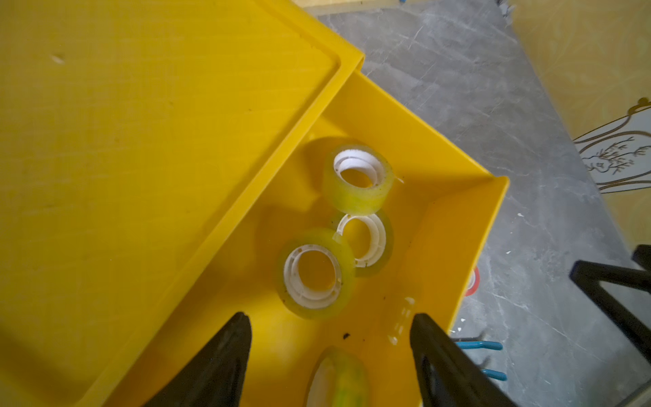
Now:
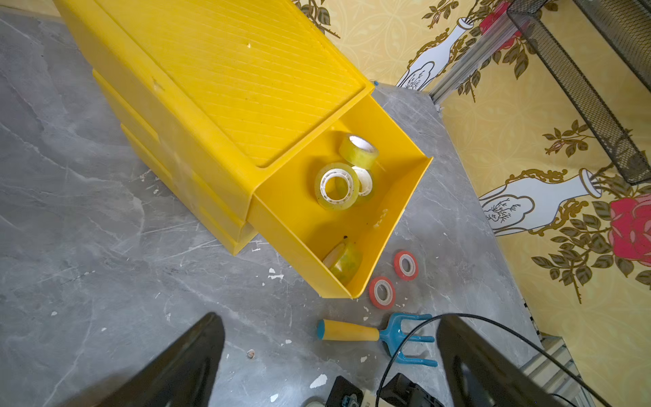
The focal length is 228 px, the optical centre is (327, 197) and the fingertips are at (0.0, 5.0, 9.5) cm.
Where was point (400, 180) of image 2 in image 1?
[442, 203]
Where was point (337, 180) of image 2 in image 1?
[315, 255]
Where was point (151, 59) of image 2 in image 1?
out of view
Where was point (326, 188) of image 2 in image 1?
[298, 272]
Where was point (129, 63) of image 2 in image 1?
out of view
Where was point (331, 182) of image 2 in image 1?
[307, 260]
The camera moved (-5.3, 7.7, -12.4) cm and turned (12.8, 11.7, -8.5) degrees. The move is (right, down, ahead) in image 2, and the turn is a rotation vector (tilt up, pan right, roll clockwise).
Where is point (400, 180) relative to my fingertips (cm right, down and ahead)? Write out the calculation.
Match in image 1: (442, 203)
Lens distortion: small
Corrected for the turn = (442, 203) rotated by (-12.8, -11.7, 8.5) degrees = (386, 266)
Shift in y = 266 - 180 = 86 px
Pixels from centre = 266 - 197 = 69 px
Depth = (focal length * move down - pixels from centre * move ahead) / shift = (228 * 7.7 - 69 * (-12.4)) / 86 = (1755.6 - (-855.6)) / 86 = 2611.2 / 86 = 30.4 cm
Right of the camera ~ 9.8 cm
Down from the camera ~ -2.1 cm
From the fingertips = (right, down, depth) - fingertips = (9.8, -2.1, 30.4) - (0.0, 5.0, 9.5) = (9.8, -7.1, 20.9) cm
Would the fingertips close on that exact spot? no
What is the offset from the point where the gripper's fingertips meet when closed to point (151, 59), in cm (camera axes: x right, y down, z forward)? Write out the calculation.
Match in image 1: out of view, so can't triangulate
Depth ~ 16.3 cm
Right of the camera ~ -12.6 cm
Down from the camera ~ -9.3 cm
From the fingertips = (right, down, depth) - fingertips = (-12.6, -9.3, 16.3) - (0.0, 5.0, 9.5) = (-12.6, -14.3, 6.8) cm
Would the fingertips close on that exact spot? no
